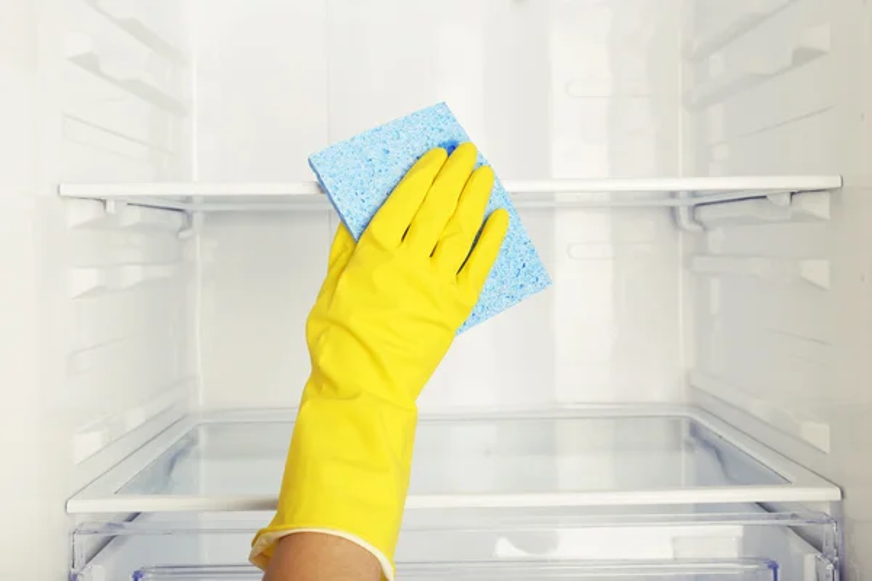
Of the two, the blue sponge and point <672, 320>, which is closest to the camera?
The blue sponge sits closer.
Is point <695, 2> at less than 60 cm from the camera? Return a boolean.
false
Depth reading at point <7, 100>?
About 74.1 cm.
